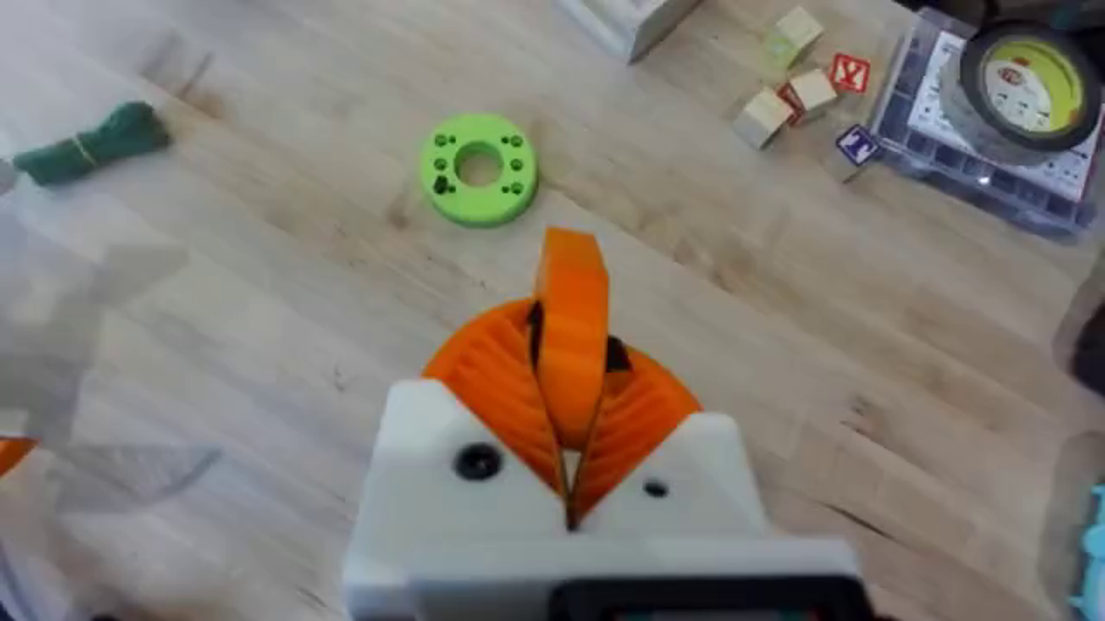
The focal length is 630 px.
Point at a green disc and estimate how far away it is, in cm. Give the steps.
Location: (477, 206)
Edges: (422, 170), (536, 170)
Apparent size = 536 − 422 = 114 px
Physical size ≈ 8.5 cm
Distance = focal length × physical size ÷ apparent size = 630 × 8.5 ÷ 114 = 47.0 cm
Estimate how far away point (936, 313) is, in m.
0.499
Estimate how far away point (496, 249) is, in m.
0.484
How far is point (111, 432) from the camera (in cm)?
43.5
